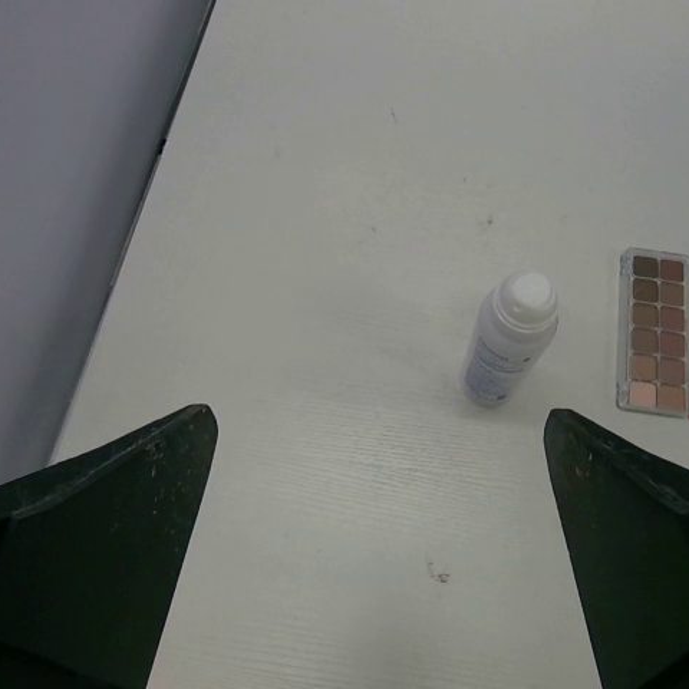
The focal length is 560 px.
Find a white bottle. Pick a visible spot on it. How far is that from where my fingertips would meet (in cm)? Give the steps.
Where the fingertips would meet: at (379, 418), depth ≈ 14.9 cm
White bottle: at (516, 322), depth ≈ 27.3 cm
Forward = object depth - fingertip depth = 27.3 - 14.9 = 12.4 cm
Right of the fingertips ≈ 6.2 cm
Down from the fingertips ≈ -3.2 cm
Total distance = √(forward² + right² + down²) = √(12.4² + 6.2² + (-3.2)²) = 14.2 cm
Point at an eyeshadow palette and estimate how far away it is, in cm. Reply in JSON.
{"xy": [656, 323], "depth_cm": 42.5}
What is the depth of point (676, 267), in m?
0.44
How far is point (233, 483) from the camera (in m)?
0.39
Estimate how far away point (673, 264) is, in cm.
44.1
